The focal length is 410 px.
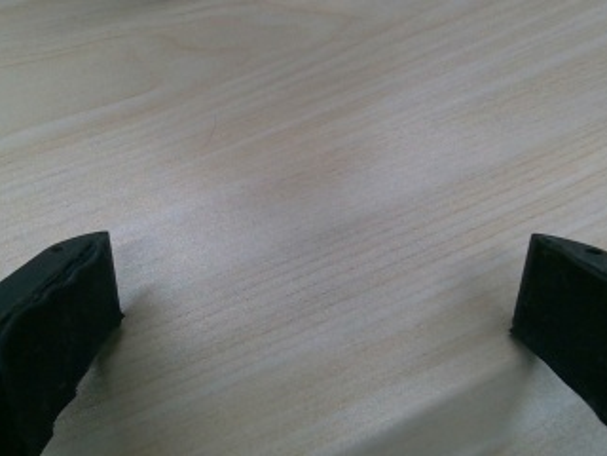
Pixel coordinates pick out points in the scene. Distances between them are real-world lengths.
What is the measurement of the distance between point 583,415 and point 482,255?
3.9 cm

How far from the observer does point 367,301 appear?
0.099 m

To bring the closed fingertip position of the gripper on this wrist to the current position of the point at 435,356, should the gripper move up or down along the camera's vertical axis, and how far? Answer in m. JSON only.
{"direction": "down", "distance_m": 0.022}

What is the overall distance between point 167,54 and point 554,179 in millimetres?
124

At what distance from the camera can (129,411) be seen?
8.5 centimetres

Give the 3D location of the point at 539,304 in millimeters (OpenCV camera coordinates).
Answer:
(45, 15, 82)

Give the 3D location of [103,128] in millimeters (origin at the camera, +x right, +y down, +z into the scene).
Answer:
(-60, -30, 119)

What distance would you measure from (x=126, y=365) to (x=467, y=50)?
0.462ft

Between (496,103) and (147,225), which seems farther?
(496,103)

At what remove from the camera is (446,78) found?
0.441 ft

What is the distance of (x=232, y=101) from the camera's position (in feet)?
0.412

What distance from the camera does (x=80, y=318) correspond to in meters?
0.069

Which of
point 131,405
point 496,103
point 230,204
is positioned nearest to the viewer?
point 131,405

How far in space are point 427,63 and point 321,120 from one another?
4.4 cm

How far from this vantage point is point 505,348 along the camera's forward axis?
0.315 feet

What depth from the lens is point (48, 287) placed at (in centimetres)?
6.2

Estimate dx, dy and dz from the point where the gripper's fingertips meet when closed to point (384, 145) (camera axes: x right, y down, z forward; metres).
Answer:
(0.020, -0.030, 0.008)

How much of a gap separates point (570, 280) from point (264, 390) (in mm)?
63

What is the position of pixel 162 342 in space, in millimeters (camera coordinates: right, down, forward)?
(-32, 26, 92)

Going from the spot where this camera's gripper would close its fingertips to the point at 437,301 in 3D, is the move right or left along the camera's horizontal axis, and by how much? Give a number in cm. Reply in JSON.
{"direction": "right", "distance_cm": 2.8}

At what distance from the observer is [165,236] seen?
0.104 m

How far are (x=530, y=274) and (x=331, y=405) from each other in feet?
0.159

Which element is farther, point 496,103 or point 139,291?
point 496,103

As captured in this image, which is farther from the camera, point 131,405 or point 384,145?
point 384,145

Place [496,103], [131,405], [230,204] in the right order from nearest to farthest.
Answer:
[131,405], [230,204], [496,103]

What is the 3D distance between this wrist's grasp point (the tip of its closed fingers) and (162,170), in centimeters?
4.9

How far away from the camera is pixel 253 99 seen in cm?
12.6
